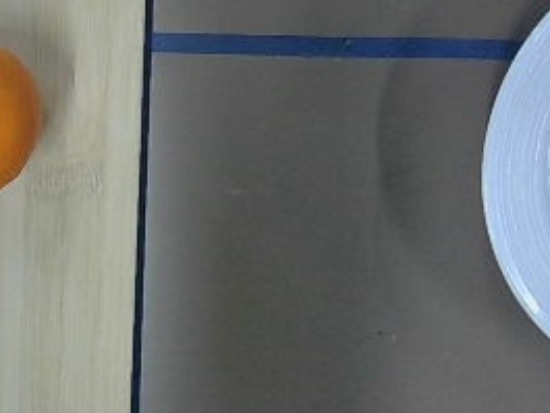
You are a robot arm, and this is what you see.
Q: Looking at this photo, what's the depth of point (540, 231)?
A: Approx. 480 mm
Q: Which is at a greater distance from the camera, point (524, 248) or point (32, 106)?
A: Point (524, 248)
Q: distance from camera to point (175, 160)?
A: Approx. 479 mm
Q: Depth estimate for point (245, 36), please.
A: Approx. 469 mm
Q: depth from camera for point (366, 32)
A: Approx. 475 mm
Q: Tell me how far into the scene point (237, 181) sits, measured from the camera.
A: Approx. 485 mm
